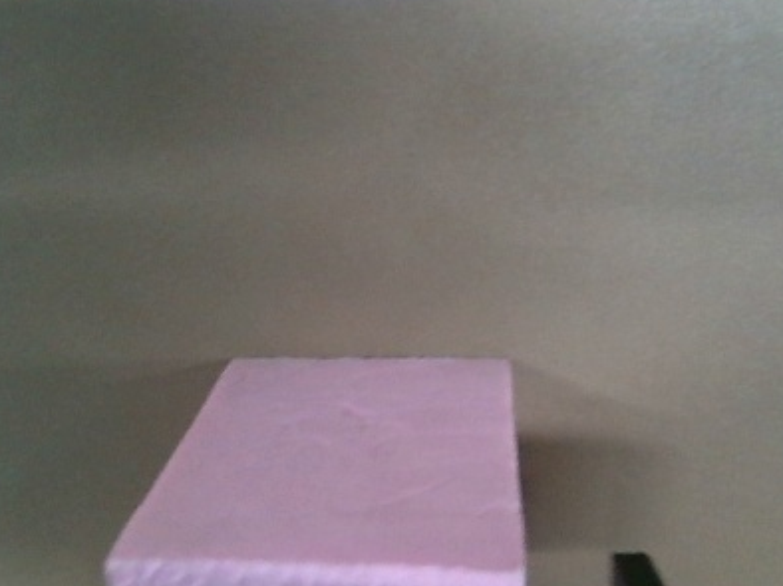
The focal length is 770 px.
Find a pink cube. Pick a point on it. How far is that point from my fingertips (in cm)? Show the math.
Where the fingertips would meet: at (409, 571), depth ≈ 16.4 cm
Pink cube: at (346, 507), depth ≈ 11.9 cm
Ahead = object depth − fingertip depth = 11.9 − 16.4 = -4.5 cm
Right of the fingertips ≈ -0.7 cm
Down from the fingertips ≈ -2.6 cm
Distance = √(ahead² + right² + down²) = √((-4.5)² + (-0.7)² + (-2.6)²) = 5.2 cm
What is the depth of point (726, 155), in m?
0.144
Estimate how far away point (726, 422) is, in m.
0.167
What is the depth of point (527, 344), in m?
0.161
